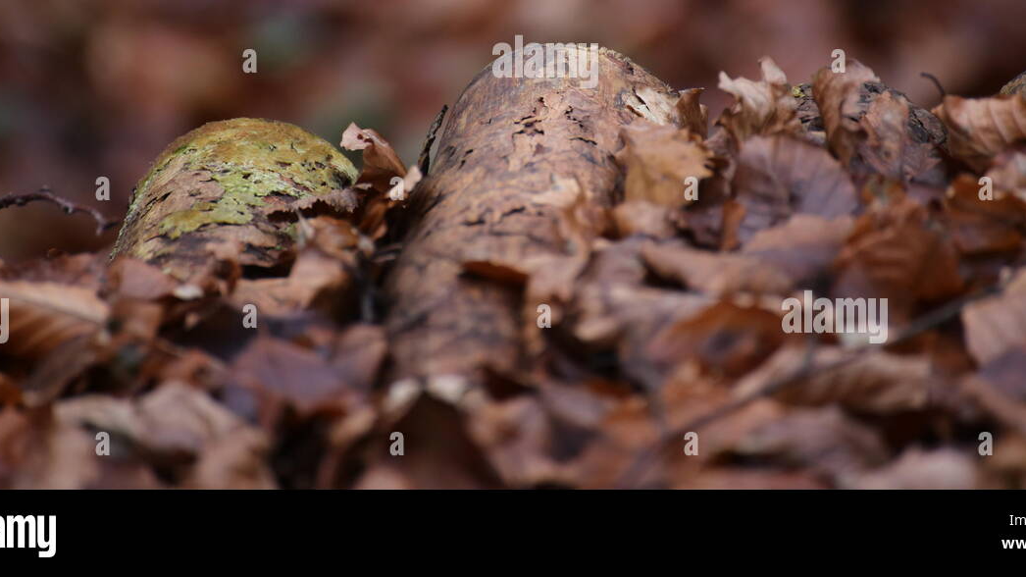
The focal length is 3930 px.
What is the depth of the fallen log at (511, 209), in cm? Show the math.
Opposite edges: (593, 45), (413, 376)
Physical size ≈ 12.1 cm
Size in the image = √((593 − 413)² + (376 − 45)²) = 377 px
Distance = focal length × physical size / size in the image = 3930 × 12.1 / 377 = 126.1 cm
